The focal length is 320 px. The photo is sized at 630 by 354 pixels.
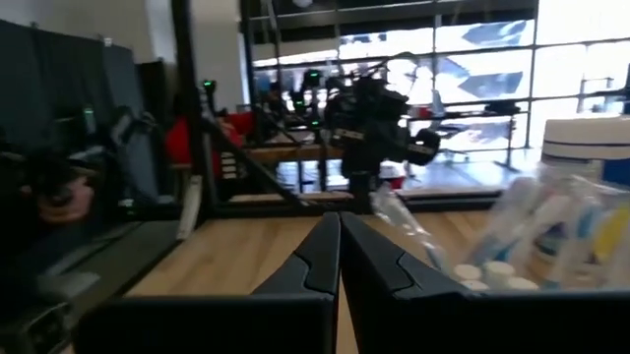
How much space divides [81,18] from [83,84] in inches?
42.33

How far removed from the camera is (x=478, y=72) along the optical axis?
4.130 meters

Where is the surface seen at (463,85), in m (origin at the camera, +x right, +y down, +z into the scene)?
(1.978, -1.170, 4.209)

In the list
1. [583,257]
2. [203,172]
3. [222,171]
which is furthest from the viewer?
[222,171]

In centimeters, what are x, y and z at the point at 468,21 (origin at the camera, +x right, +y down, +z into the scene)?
(198.0, -195.5, 406.3)

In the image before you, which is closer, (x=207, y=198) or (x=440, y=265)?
(x=440, y=265)

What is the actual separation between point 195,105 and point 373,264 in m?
0.704

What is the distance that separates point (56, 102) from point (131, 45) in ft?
4.430

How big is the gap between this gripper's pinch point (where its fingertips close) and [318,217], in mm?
609

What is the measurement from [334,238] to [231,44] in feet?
12.680

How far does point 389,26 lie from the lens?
4.235m

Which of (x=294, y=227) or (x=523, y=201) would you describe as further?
(x=294, y=227)

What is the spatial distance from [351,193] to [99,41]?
313.7 cm

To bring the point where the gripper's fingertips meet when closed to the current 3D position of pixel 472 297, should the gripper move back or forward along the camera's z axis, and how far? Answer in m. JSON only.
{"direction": "back", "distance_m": 0.073}

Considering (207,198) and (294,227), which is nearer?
(294,227)

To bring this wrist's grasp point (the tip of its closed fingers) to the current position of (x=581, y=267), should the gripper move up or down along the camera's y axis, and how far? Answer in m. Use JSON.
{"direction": "down", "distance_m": 0.045}

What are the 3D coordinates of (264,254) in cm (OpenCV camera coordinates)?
(-8.7, 14.3, 56.3)

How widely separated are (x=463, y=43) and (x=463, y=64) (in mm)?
261

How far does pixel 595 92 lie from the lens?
344.3 centimetres

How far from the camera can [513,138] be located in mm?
3933

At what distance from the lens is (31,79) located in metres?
2.164

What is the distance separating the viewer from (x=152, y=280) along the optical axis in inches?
19.61

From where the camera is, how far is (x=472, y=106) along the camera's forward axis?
4.126 metres

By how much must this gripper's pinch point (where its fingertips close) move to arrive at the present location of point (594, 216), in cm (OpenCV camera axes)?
(17.0, 1.0, 9.5)

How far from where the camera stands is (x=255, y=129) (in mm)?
1962

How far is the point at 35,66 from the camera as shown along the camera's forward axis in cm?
221.3

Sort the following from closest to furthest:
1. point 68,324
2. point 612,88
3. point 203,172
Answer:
point 68,324, point 203,172, point 612,88
